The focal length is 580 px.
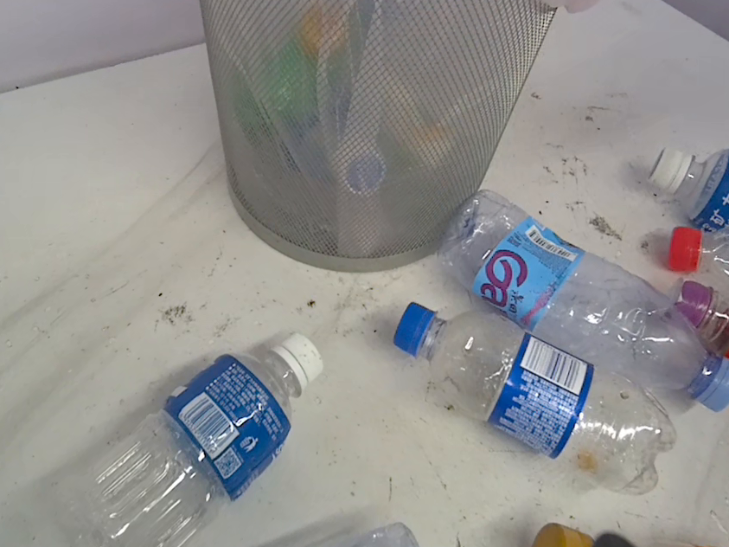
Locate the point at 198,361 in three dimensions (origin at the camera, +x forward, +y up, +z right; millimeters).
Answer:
(393, -56, -116)

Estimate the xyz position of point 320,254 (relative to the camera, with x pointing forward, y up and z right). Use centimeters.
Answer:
(43.8, 1.4, -3.6)

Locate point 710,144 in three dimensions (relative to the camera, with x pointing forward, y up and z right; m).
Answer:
(0.601, 0.118, 0.327)

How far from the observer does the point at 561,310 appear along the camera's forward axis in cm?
39.9

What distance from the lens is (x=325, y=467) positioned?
0.365 meters

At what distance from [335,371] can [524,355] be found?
123mm

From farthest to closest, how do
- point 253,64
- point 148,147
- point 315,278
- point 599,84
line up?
point 599,84 → point 148,147 → point 315,278 → point 253,64

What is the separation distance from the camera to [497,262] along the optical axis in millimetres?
411

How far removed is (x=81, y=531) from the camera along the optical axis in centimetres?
32.1

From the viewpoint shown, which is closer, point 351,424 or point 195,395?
point 195,395

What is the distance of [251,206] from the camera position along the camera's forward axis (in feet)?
1.457

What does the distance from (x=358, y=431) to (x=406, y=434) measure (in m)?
0.031

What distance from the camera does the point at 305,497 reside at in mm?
353

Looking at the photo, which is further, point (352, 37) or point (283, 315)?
point (283, 315)

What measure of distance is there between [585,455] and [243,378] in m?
0.201

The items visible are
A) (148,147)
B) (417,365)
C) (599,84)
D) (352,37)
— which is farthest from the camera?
(599,84)

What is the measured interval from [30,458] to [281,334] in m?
0.174

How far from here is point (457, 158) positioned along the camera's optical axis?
39.2 centimetres

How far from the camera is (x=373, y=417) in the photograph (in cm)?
38.8

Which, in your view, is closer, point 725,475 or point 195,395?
point 195,395

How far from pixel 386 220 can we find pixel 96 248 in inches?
8.92

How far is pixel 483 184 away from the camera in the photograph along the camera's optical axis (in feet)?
1.739

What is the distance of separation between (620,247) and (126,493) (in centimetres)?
40.9
